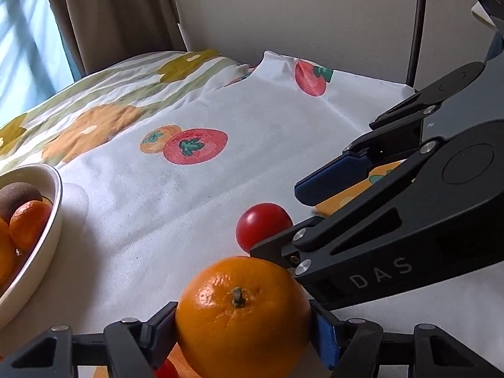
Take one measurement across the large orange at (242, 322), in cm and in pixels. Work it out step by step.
Actual size ≈ 5.5 cm
Endpoints: (199, 274), (287, 373)
Size in pixels = √((287 - 199)² + (373 - 274)²) = 132 px
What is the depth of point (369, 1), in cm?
57.2
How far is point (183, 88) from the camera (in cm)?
79.6
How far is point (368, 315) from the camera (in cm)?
15.9
